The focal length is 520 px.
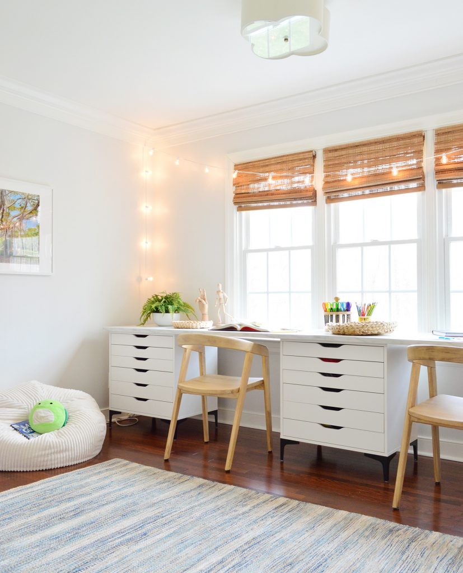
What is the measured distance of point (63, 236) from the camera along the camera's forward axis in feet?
13.2

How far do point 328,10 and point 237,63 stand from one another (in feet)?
2.62

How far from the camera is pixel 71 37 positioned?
3012 millimetres

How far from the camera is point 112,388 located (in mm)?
4078

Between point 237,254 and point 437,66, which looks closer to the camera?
point 437,66

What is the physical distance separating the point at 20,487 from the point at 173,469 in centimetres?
83

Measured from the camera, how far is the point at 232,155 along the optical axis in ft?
14.2

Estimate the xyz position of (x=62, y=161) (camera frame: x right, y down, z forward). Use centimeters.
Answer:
(-132, -98, 405)

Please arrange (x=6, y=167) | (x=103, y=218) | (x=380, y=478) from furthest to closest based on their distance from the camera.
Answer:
(x=103, y=218) → (x=6, y=167) → (x=380, y=478)

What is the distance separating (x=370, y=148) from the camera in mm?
3637

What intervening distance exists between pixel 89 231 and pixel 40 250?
500 millimetres

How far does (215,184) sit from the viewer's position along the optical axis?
14.4 ft

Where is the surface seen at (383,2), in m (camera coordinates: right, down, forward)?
(0.78, -1.46, 2.65)

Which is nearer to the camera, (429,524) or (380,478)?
(429,524)

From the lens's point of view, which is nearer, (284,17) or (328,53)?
(284,17)

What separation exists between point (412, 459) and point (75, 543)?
208 centimetres

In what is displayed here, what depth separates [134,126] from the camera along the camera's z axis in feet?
14.8

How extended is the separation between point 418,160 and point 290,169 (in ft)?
3.17

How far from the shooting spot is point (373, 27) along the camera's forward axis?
9.46 ft

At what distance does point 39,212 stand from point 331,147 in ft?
7.30

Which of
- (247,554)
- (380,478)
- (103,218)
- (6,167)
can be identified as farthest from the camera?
(103,218)

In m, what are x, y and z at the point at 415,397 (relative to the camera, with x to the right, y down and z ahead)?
(0.89, 0.54, 2.50)

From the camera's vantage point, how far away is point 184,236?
15.0ft
